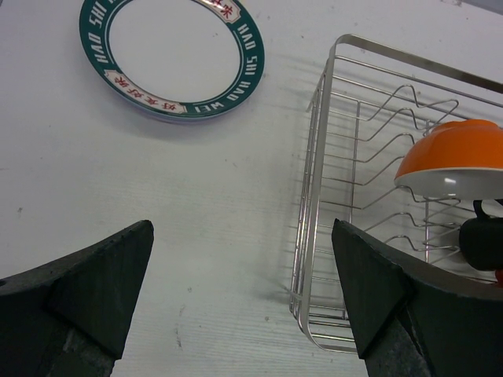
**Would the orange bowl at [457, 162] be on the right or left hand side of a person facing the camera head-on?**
left

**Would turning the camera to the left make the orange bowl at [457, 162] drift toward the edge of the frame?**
yes

